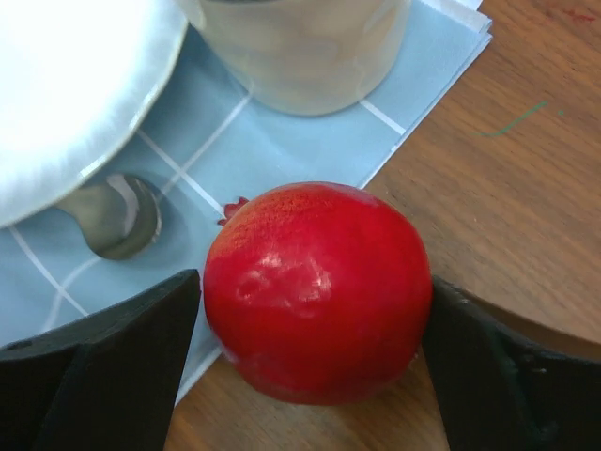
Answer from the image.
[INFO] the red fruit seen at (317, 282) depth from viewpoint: 10.5 centimetres.
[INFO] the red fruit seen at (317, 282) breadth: 7.4 centimetres.
